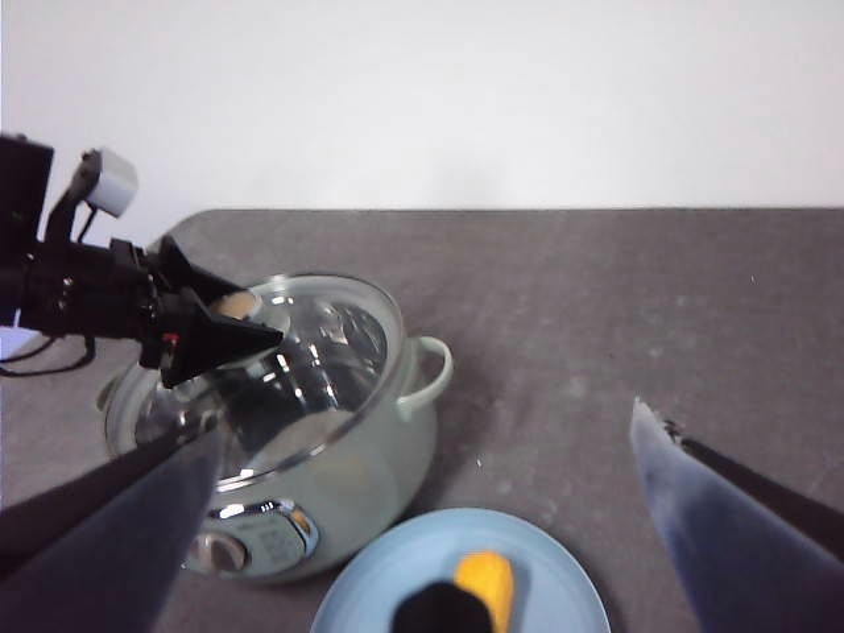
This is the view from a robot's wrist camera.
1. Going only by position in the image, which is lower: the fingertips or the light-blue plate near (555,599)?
the light-blue plate near (555,599)
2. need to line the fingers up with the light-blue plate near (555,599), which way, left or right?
right
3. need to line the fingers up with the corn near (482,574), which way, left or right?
right
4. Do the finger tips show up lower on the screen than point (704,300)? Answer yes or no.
yes
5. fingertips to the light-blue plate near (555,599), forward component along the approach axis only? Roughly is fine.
around 20 cm
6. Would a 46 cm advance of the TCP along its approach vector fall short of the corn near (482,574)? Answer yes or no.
no
